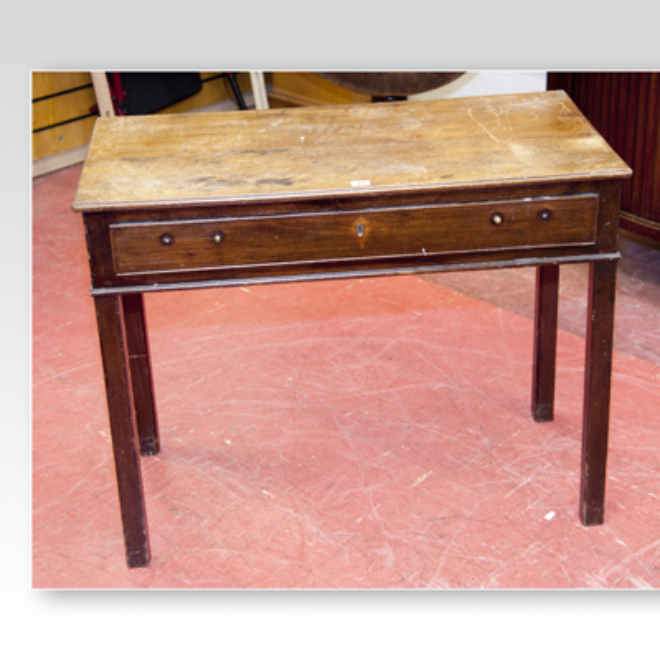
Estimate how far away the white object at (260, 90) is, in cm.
548.8
